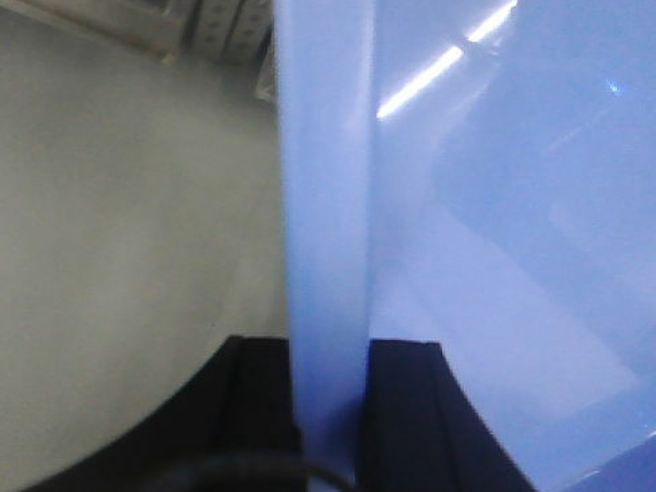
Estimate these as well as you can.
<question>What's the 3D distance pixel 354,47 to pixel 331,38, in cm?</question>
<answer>~0.3 cm</answer>
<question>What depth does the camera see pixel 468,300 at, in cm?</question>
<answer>It's about 19.8 cm away.</answer>
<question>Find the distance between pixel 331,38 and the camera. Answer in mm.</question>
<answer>The camera is 84 mm from pixel 331,38.</answer>
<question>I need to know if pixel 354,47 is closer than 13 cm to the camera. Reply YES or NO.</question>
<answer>YES</answer>
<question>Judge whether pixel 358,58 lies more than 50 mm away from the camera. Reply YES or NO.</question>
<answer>YES</answer>
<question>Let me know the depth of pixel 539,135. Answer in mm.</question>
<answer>It's 178 mm away.</answer>
